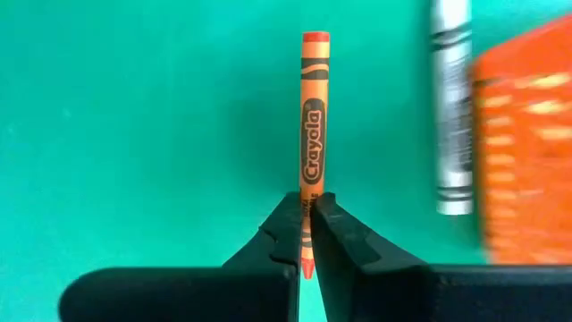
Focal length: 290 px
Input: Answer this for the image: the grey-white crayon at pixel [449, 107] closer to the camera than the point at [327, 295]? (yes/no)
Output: No
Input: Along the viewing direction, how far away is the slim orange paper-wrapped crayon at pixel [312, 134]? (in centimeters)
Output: 9.5 centimeters
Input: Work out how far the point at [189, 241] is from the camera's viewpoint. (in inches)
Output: 4.7 inches
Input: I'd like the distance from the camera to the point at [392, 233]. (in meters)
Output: 0.124 meters
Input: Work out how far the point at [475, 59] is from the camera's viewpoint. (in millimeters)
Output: 109 millimeters
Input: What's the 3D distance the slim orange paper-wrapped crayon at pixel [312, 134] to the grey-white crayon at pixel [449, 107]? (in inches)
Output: 2.2 inches
